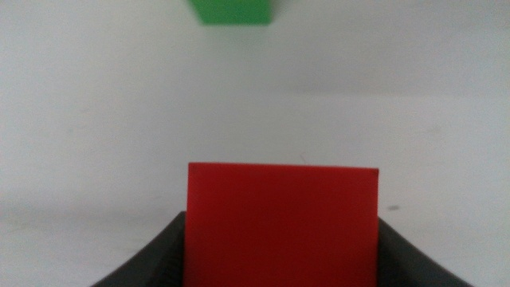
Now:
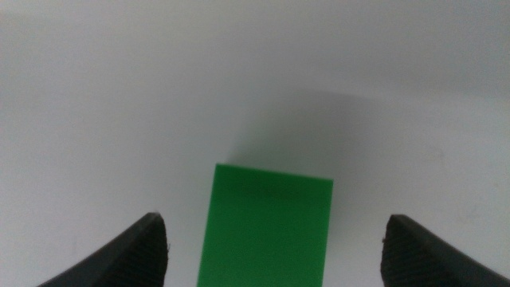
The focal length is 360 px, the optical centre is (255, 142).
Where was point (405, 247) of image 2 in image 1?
on the gripper
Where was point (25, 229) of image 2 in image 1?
[103, 12]
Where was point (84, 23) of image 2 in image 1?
out of view
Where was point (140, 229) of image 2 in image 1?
on the gripper
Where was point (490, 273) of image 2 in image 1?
on the gripper
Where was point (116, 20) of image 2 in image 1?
out of view
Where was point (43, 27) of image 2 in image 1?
out of view
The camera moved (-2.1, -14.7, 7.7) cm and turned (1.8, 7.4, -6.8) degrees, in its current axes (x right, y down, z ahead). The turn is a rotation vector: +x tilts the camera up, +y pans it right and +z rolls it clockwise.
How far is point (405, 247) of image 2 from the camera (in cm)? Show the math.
In image 1: it moves with the camera, so can't triangulate
Estimated depth ≈ 10.3 cm
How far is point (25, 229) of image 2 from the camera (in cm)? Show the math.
In image 1: (103, 12)
Lens distortion: small
Without the rotation = (103, 12) rotated by (-1.8, -7.4, 6.8) degrees = (64, -4)
Parallax in y = -4 − 229 = -233 px
Pixels from centre = -4 − 142 = -146 px
Depth = (focal length × move down − pixels from centre × move ahead) ÷ parallax = (360 × (-14.7) − (-146) × 7.7) ÷ (-233) = (-5292 − (-1124.2)) ÷ (-233) = -4167.8 ÷ (-233) = 17.9 cm
